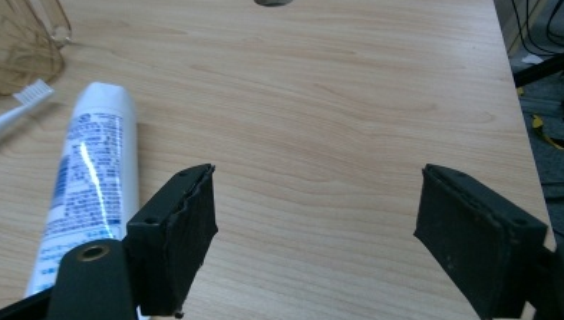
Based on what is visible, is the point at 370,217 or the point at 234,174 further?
the point at 234,174

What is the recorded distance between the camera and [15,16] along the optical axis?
0.245 m

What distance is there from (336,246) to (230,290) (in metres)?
0.061

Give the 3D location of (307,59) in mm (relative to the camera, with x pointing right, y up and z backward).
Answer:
(24, 94, -292)

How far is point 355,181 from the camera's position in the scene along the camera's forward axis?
0.200m

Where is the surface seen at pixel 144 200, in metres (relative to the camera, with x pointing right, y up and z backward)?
(-0.087, -0.025, -0.198)

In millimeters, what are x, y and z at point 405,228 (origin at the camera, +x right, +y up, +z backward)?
(71, -40, -177)

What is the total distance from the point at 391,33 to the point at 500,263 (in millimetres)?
302

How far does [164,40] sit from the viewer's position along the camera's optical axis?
0.323m

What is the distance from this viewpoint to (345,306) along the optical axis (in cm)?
15.2

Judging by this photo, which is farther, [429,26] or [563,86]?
[563,86]

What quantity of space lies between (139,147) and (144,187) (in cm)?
3.8

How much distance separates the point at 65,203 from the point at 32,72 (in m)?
0.168

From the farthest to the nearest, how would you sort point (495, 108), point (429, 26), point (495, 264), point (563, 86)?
point (563, 86)
point (429, 26)
point (495, 108)
point (495, 264)

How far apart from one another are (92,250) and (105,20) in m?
0.376

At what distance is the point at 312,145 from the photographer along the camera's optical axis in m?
0.222

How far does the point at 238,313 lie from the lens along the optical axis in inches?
6.00

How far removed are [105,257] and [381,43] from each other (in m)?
0.307

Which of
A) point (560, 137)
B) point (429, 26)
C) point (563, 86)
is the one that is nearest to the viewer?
point (429, 26)

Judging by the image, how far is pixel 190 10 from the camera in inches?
14.36

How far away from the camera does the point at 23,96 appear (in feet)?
0.797

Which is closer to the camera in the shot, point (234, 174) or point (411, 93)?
point (234, 174)

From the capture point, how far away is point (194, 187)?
0.084m
